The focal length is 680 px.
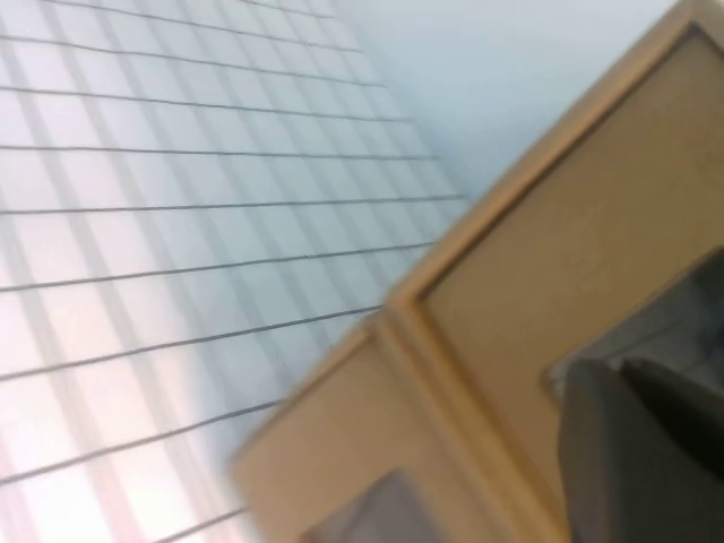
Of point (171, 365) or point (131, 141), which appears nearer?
point (171, 365)

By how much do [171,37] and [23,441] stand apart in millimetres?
363

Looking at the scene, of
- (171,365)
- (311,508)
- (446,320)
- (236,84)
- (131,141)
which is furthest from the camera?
(236,84)

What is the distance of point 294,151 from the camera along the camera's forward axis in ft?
1.803

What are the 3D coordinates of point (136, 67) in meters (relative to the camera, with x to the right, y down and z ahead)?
(-0.161, -0.158, 0.512)

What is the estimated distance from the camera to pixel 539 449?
0.208 m

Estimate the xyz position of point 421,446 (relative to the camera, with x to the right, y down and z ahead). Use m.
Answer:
(0.023, 0.056, 0.230)

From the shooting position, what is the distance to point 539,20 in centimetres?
60.3

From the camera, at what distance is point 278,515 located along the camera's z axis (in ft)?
0.969

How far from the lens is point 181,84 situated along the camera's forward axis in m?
0.528

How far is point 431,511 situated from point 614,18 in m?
0.474

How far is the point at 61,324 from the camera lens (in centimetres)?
35.6

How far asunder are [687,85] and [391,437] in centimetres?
14.3

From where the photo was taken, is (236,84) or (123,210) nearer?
(123,210)

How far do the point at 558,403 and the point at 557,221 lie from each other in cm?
5.4

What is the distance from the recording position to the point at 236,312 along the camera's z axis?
0.418 meters

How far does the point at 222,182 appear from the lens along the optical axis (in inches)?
19.01

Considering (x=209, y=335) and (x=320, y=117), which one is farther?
(x=320, y=117)

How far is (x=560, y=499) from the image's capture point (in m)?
0.207

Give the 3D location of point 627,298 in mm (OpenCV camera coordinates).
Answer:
(73, 5, 183)

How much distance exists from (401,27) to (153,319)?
1.469 ft

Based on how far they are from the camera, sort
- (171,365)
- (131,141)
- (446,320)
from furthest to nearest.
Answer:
(131,141), (171,365), (446,320)

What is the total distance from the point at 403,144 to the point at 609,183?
1.564 feet
